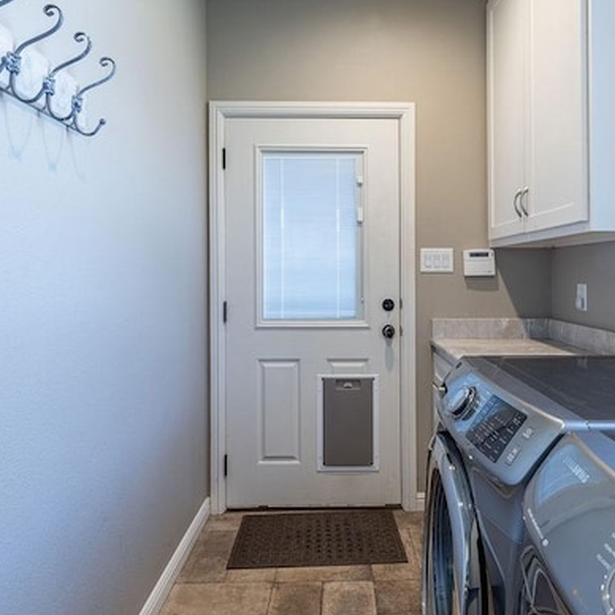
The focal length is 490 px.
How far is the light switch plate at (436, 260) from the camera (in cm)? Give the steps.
Edges: (419, 260), (453, 260)
Actual span ~ 17.4 cm
Apparent span = 453 - 419 = 34 px
Depth = focal length * actual span / apparent span = 490 * 17.4 / 34 = 250.8 cm
